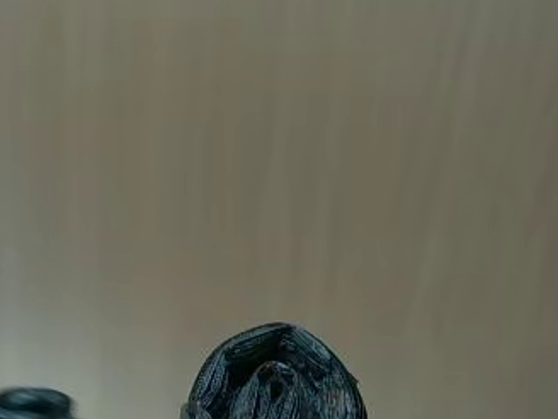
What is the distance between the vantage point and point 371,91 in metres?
0.438

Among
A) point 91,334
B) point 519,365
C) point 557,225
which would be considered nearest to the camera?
point 557,225

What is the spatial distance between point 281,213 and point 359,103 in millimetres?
97

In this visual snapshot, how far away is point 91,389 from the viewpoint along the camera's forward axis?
579mm

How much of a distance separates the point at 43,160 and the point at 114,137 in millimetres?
68

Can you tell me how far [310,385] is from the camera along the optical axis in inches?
5.45

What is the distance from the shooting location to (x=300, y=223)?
0.481m

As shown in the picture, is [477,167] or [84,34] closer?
[477,167]

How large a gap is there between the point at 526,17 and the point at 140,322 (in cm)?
36.1

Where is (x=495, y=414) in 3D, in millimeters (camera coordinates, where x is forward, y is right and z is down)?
(489, 156, 148)

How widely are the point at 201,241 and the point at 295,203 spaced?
81 mm

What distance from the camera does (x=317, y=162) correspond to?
18.24 inches

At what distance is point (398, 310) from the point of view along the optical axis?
48.3 centimetres

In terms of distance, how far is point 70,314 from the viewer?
22.01 inches

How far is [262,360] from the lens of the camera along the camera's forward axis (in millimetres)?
139

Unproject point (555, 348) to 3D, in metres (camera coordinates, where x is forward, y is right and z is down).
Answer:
(0.462, 0.188, 0.094)

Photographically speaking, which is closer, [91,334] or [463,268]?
[463,268]

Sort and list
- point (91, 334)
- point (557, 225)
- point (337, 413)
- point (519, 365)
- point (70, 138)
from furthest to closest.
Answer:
1. point (91, 334)
2. point (70, 138)
3. point (519, 365)
4. point (557, 225)
5. point (337, 413)

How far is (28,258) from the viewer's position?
55.2cm

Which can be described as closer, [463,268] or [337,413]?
[337,413]

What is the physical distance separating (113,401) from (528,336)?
344mm

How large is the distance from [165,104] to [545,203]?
0.867 feet

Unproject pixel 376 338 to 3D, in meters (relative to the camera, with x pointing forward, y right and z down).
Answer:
(0.494, 0.071, 0.094)
